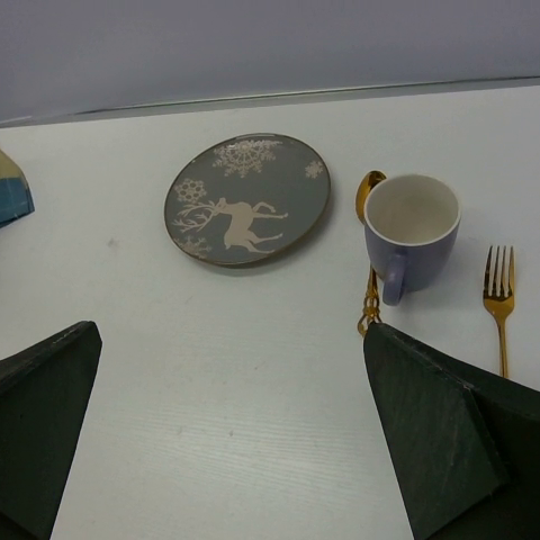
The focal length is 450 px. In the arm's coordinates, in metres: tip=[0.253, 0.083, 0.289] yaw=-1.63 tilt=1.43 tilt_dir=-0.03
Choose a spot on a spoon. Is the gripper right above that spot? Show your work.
Spoon: at (371, 304)
Where the gripper would land: (317, 467)
Error right in the picture ≈ 0.071 m
Error up in the picture ≈ 0.151 m
Picture right, in the arm's axes = (cos(yaw), sin(yaw)) = (cos(-1.63), sin(-1.63)) = (-0.059, -0.998)
Picture up, in the arm's axes = (-sin(yaw), cos(yaw)) = (0.998, -0.059)
Move = error right × picture right + error up × picture up = 0.071 × (-0.059, -0.998) + 0.151 × (0.998, -0.059) = (0.147, -0.080) m
New position = tip + move = (0.253, 0.083) + (0.147, -0.080) = (0.400, 0.003) m
Length of the move = √(0.147² + (-0.080)²) = 0.167 m
Lined up (within 0.02 m)? 0.167 ≥ 0.02, so no
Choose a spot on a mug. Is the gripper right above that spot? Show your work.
Mug: at (411, 208)
Where the gripper would land: (317, 467)
Error right in the picture ≈ 0.116 m
Error up in the picture ≈ 0.206 m
Picture right, in the arm's axes = (cos(yaw), sin(yaw)) = (cos(-1.63), sin(-1.63)) = (-0.059, -0.998)
Picture up, in the arm's axes = (-sin(yaw), cos(yaw)) = (0.998, -0.059)
Move = error right × picture right + error up × picture up = 0.116 × (-0.059, -0.998) + 0.206 × (0.998, -0.059) = (0.199, -0.128) m
New position = tip + move = (0.253, 0.083) + (0.199, -0.128) = (0.452, -0.045) m
Length of the move = √(0.199² + (-0.128)²) = 0.237 m
Lined up (within 0.02 m)? 0.237 ≥ 0.02, so no
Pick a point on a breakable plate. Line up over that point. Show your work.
Breakable plate: at (251, 196)
Where the gripper would land: (317, 467)
Error right in the picture ≈ -0.048 m
Error up in the picture ≈ 0.320 m
Picture right, in the arm's axes = (cos(yaw), sin(yaw)) = (cos(-1.63), sin(-1.63)) = (-0.059, -0.998)
Picture up, in the arm's axes = (-sin(yaw), cos(yaw)) = (0.998, -0.059)
Move = error right × picture right + error up × picture up = -0.048 × (-0.059, -0.998) + 0.320 × (0.998, -0.059) = (0.322, 0.029) m
New position = tip + move = (0.253, 0.083) + (0.322, 0.029) = (0.575, 0.112) m
Length of the move = √(0.322² + 0.029²) = 0.323 m
Lined up before the move (within 0.02 m)? 0.323 ≥ 0.02, so no
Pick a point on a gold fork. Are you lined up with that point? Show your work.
Gold fork: at (498, 284)
Where the gripper would land: (317, 467)
Error right in the picture ≈ 0.191 m
Error up in the picture ≈ 0.155 m
Picture right, in the arm's axes = (cos(yaw), sin(yaw)) = (cos(-1.63), sin(-1.63)) = (-0.059, -0.998)
Picture up, in the arm's axes = (-sin(yaw), cos(yaw)) = (0.998, -0.059)
Move = error right × picture right + error up × picture up = 0.191 × (-0.059, -0.998) + 0.155 × (0.998, -0.059) = (0.143, -0.200) m
New position = tip + move = (0.253, 0.083) + (0.143, -0.200) = (0.396, -0.117) m
Length of the move = √(0.143² + (-0.200)²) = 0.246 m
Lined up (within 0.02 m)? 0.246 ≥ 0.02, so no
